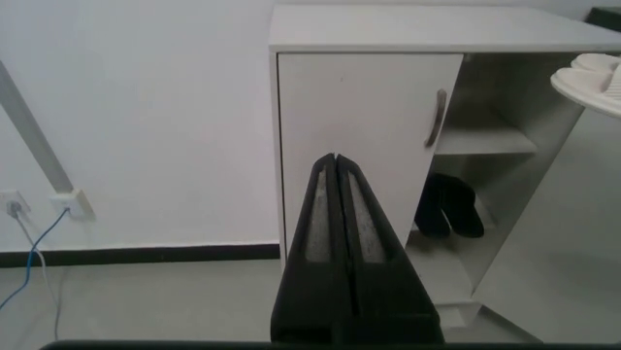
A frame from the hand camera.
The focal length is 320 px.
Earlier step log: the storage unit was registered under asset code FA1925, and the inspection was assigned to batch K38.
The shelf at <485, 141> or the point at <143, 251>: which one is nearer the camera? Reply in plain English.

The shelf at <485, 141> is in front.

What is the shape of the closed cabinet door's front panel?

The front panel of the door is roughly rectangular.

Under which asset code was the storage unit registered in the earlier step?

The storage unit was registered under asset code FA1925.

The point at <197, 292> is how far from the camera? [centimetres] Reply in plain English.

I'd say 94.7 cm.

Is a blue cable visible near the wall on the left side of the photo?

Yes, a blue cable is visible near the wall on the left.

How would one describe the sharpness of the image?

The image is somewhat soft, with fine details slightly blurred.

